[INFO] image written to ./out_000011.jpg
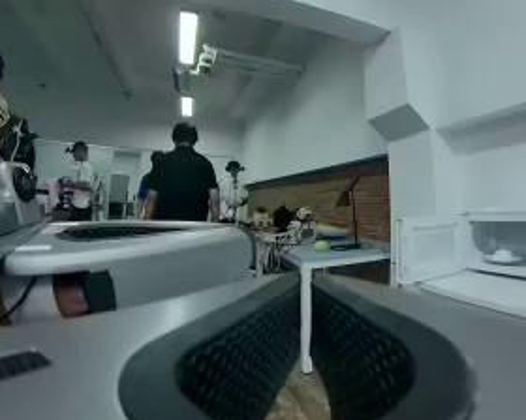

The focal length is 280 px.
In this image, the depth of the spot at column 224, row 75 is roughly 4.53 meters.
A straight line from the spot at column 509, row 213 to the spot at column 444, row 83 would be 0.86 meters long.
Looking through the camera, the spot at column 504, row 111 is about 0.99 meters away.
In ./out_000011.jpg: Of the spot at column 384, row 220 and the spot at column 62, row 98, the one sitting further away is the spot at column 62, row 98.
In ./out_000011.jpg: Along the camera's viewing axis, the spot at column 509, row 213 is 0.85 meters out.
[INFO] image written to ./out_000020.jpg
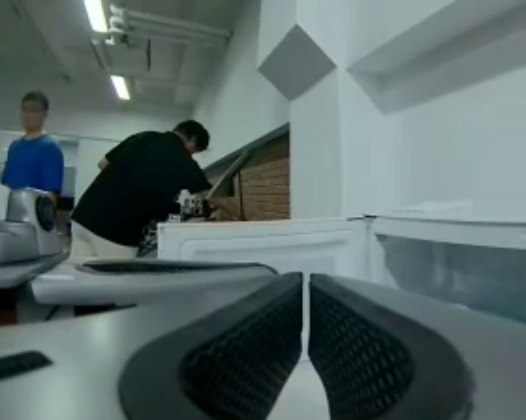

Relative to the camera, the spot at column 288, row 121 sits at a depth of 1.46 meters.
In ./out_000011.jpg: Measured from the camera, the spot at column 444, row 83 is 1.28 meters away.
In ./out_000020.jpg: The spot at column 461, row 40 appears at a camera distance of 0.57 meters.
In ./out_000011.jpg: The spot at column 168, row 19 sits 3.30 meters from the camera.
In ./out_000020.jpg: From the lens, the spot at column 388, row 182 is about 0.91 meters away.
